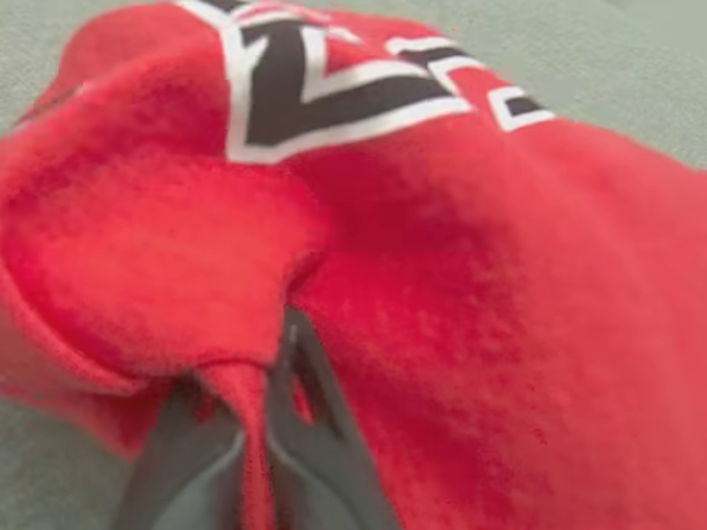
<question>Camera distance of the garment near (523, 407)? No need to be exact.</question>
<answer>roughly 99 mm</answer>
<question>What depth does the camera see the surface at (146, 159) at? No need to be exact.</question>
<answer>roughly 87 mm</answer>
<question>At what distance from the camera does the surface at (56, 135) appear? No need to be exact.</question>
<answer>roughly 83 mm</answer>
<question>Tell me the distance from the viewpoint to the surface at (486, 430). No need to be exact.</question>
<answer>roughly 100 mm</answer>
<question>what is the distance from camera to the surface at (587, 19) minus the distance to the surface at (145, 197)
No need to be exact.</question>
<answer>roughly 366 mm</answer>
<question>depth from camera for the surface at (243, 238)
No need to be exact.</question>
<answer>roughly 89 mm</answer>
